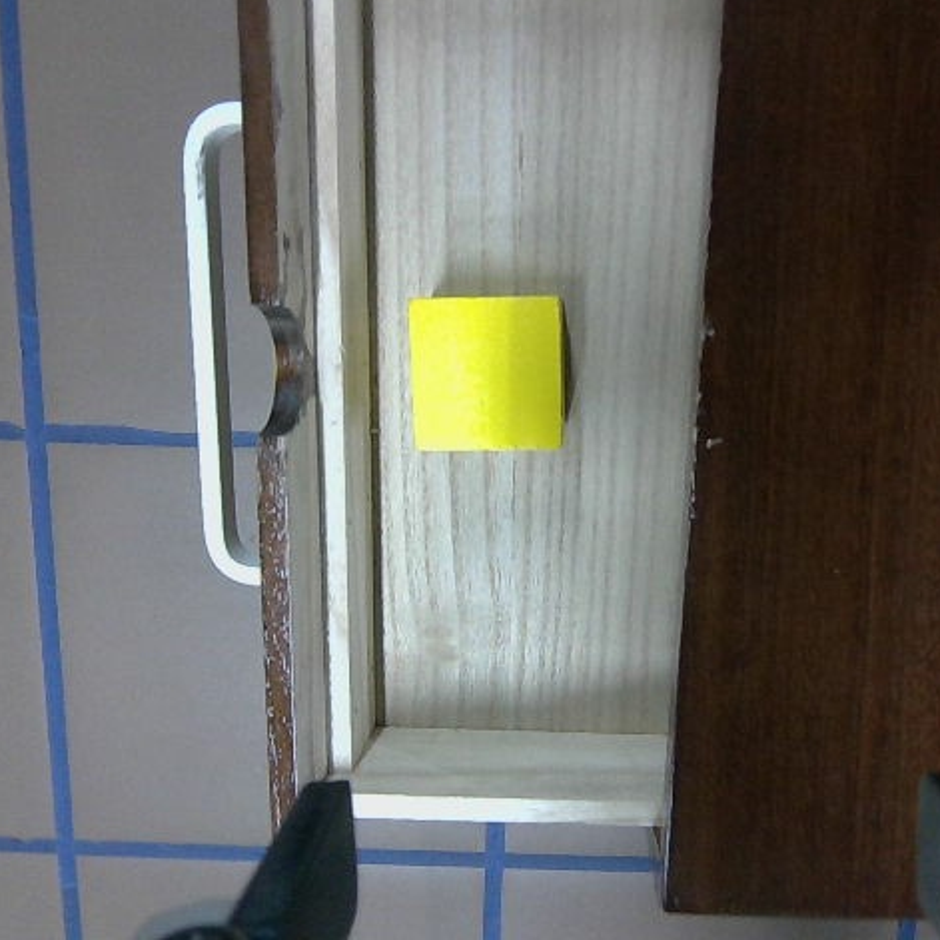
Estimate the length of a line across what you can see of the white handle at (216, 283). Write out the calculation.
Physical span ≈ 15.8 cm
Edges: (210, 109), (228, 575)
Apparent span = √((228 − 210)² + (575 − 109)²) = 466 px
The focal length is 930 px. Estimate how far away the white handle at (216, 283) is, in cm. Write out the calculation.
Depth = focal length × physical span ÷ apparent span = 930 × 15.8 ÷ 466 = 31.5 cm
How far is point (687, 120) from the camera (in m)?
0.328
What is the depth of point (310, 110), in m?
0.292
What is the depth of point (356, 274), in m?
0.322
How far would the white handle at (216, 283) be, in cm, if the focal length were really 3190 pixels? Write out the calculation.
Depth = focal length × physical span ÷ apparent span = 3190 × 15.8 ÷ 466 = 108.2 cm
